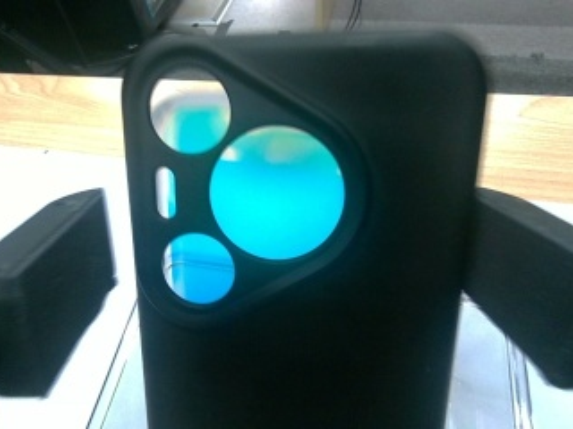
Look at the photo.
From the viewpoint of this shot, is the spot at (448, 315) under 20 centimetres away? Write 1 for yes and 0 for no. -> 1
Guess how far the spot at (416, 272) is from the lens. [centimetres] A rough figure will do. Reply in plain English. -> Somewhere near 8 centimetres.
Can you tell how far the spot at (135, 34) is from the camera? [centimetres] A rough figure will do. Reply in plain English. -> Close to 133 centimetres.
